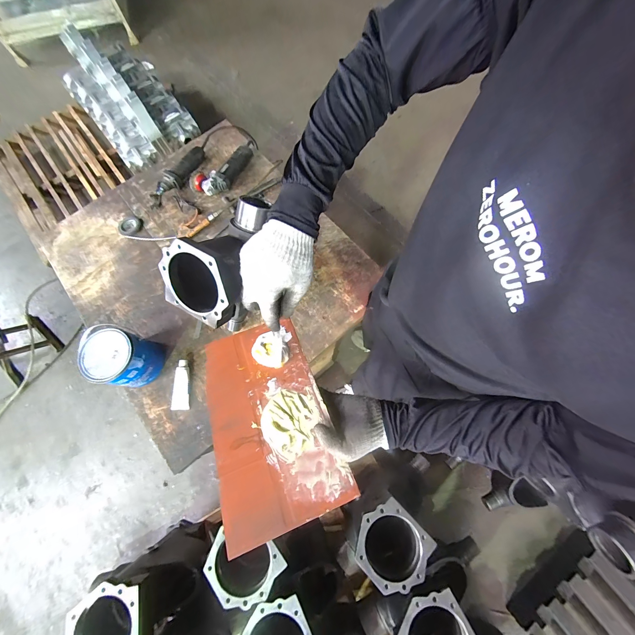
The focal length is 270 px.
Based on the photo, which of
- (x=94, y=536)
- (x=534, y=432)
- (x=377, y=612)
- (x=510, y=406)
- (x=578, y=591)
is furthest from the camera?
(x=94, y=536)

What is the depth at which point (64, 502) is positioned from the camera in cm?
120.6

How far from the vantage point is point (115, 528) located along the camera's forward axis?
118.1cm

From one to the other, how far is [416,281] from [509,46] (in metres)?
0.23

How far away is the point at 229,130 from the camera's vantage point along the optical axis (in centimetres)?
122.0

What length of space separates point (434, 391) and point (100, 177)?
7.805ft

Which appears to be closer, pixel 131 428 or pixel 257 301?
pixel 257 301

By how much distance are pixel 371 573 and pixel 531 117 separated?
37.78 inches

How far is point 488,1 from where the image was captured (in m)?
0.21

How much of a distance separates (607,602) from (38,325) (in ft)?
9.55

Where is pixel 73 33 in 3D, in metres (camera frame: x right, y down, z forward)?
(-1.580, -1.842, 1.762)

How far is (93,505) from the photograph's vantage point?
1.20 meters

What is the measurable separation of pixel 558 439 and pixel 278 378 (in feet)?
1.18

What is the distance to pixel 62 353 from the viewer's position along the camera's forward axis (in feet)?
4.86

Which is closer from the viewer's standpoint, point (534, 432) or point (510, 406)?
point (534, 432)

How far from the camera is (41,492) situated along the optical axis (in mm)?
1234

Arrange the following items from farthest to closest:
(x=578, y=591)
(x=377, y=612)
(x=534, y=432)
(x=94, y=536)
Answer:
(x=94, y=536), (x=578, y=591), (x=377, y=612), (x=534, y=432)

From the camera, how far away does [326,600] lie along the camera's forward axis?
0.78m

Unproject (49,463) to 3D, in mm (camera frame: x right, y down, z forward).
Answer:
(-1265, 689, 1284)

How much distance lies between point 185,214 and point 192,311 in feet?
2.16

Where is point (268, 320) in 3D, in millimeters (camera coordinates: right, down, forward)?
(-68, 3, 376)

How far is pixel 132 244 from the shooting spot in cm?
106.7

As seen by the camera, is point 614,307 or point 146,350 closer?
point 614,307
